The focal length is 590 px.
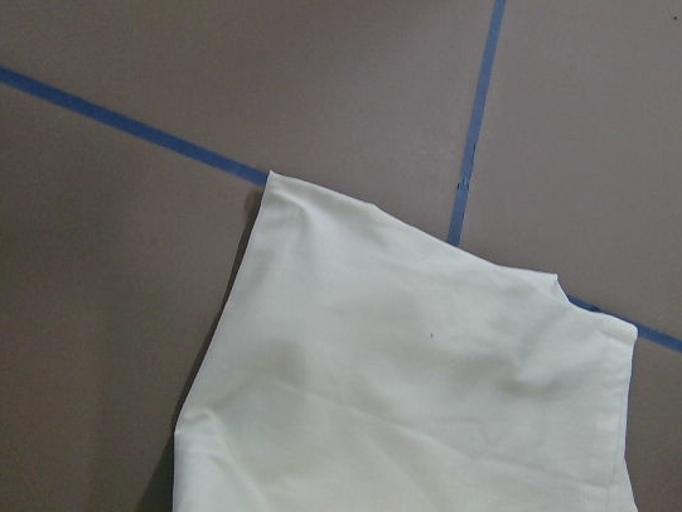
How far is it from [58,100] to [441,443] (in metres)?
0.331

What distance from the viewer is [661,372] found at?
46.7 cm

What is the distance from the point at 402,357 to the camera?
1.294ft

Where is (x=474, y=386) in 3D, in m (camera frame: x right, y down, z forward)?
(0.092, 0.090, 0.407)

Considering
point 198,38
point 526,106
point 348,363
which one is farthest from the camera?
point 526,106

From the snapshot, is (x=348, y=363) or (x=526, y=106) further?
(x=526, y=106)

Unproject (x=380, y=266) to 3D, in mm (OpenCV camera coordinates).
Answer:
(27, 7, 404)

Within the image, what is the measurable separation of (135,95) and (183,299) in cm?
14.0

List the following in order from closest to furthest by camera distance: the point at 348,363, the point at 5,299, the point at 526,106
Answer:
the point at 5,299, the point at 348,363, the point at 526,106

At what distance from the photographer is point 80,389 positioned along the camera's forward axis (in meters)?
0.327

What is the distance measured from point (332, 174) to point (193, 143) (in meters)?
0.097

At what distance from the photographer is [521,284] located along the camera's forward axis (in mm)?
440

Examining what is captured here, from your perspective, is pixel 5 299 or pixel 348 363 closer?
pixel 5 299

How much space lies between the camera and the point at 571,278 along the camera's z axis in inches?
18.08

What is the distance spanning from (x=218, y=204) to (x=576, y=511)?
1.058 feet

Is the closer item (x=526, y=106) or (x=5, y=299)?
(x=5, y=299)

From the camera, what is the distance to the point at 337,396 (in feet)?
1.218

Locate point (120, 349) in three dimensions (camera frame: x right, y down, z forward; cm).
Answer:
(-12.9, 5.5, 34.0)

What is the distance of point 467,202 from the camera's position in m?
0.447

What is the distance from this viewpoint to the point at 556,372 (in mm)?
431

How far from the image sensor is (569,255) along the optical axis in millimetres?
465

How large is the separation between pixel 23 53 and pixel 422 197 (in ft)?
0.928
